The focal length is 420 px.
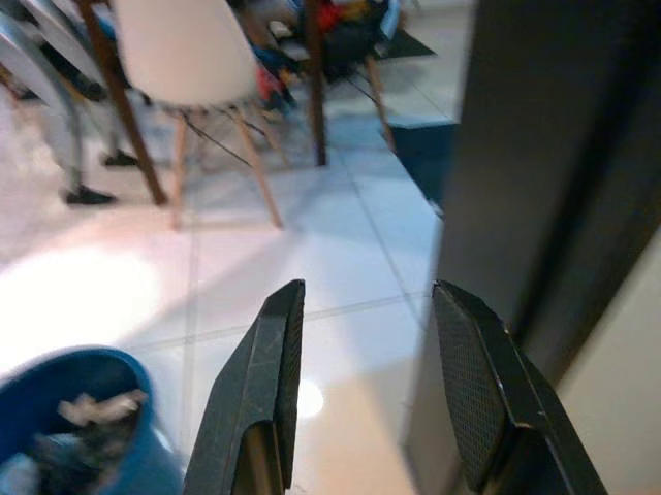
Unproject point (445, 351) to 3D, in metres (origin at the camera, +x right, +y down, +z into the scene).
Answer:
(0.028, 0.026, 0.100)

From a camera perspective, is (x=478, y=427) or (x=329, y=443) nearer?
(x=478, y=427)

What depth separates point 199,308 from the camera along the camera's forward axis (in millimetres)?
1065

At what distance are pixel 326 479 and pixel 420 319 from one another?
421 mm

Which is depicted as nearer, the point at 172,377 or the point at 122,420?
the point at 122,420

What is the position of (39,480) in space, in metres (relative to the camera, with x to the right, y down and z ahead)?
(-0.422, 0.345, 0.610)

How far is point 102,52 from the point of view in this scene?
1076mm

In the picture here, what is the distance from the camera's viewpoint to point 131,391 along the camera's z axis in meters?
0.707

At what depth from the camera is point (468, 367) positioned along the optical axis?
84mm

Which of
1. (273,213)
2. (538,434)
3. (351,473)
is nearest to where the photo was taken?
(538,434)

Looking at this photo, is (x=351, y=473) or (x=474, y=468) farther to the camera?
(x=351, y=473)

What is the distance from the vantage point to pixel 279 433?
0.068 meters

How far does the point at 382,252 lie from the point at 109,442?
79.8 cm

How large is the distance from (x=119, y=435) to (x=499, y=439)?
0.728 m

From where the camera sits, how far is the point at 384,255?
1.195m

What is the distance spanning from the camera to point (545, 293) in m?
0.291

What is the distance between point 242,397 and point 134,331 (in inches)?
42.04

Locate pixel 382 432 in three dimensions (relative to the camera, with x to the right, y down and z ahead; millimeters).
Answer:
(106, 383, 843)

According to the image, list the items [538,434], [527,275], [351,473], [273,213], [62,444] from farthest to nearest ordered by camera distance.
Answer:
1. [273,213]
2. [351,473]
3. [62,444]
4. [527,275]
5. [538,434]

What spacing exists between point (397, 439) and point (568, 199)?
0.720 metres

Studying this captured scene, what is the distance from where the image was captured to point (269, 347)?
0.078 meters

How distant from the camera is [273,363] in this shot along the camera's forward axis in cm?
7.6

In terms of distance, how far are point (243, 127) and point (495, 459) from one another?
1188 mm
